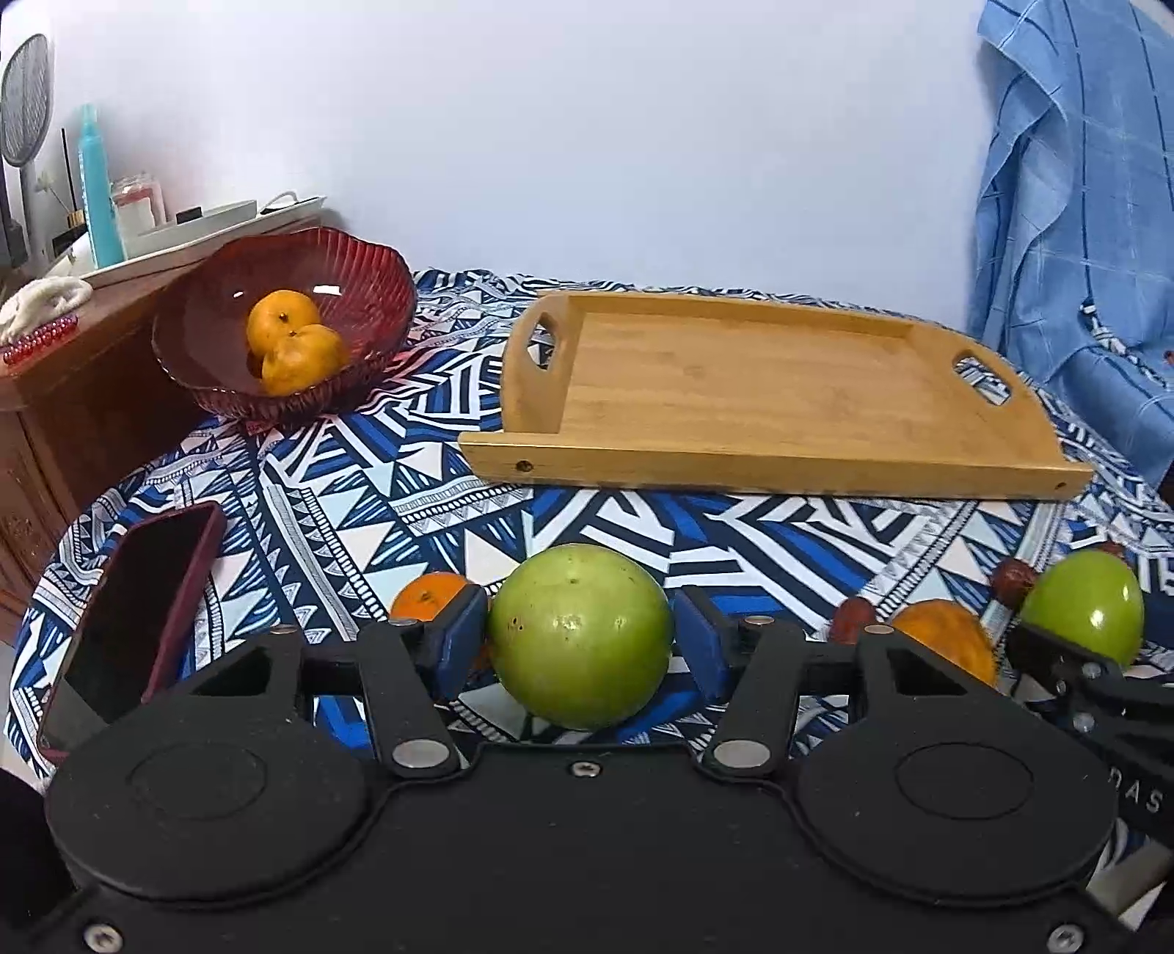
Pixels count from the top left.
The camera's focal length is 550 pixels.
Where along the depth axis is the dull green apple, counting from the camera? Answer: ~13.1cm
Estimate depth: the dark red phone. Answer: ~18.5cm
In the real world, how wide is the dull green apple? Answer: ~5.1cm
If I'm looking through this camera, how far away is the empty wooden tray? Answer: ~35.3cm
